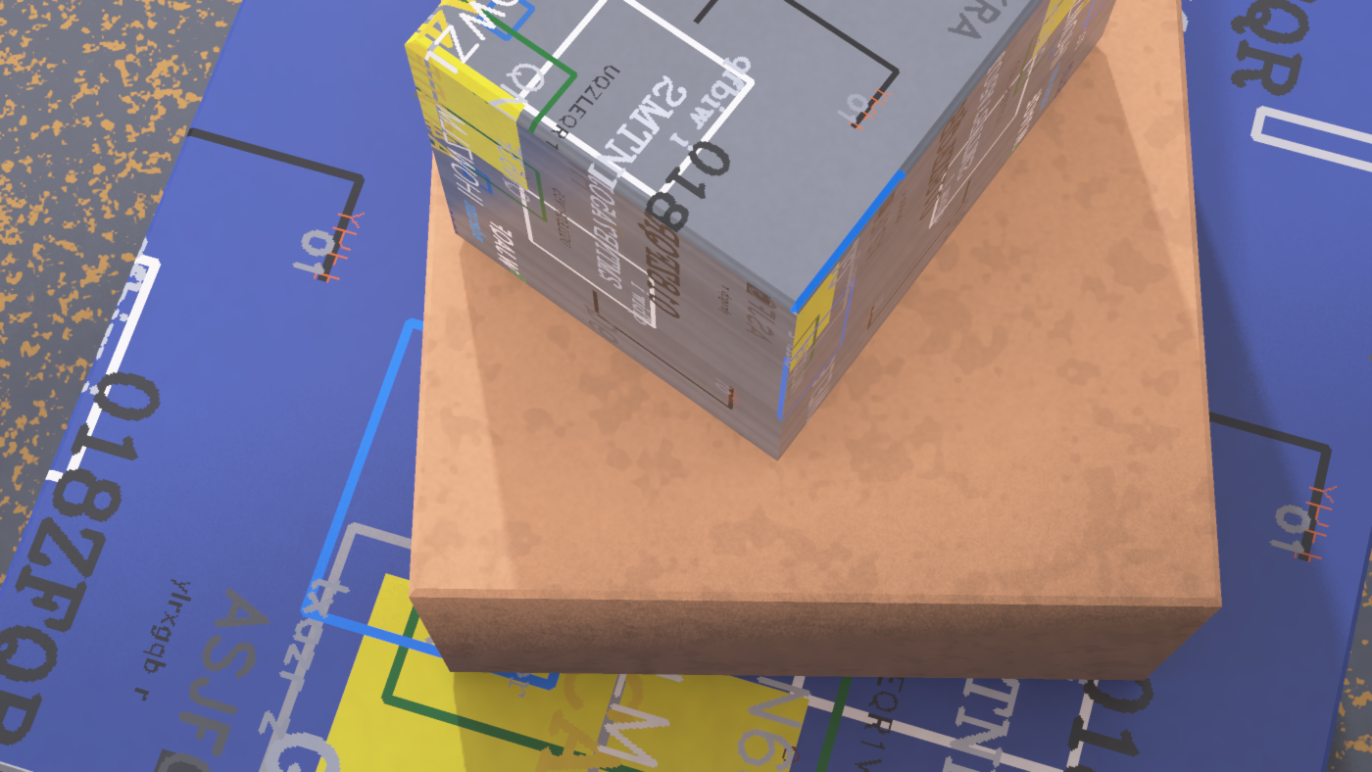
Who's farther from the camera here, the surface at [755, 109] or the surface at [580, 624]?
The surface at [580, 624].

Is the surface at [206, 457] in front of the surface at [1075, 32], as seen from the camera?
No.

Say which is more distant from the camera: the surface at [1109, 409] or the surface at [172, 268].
The surface at [172, 268].

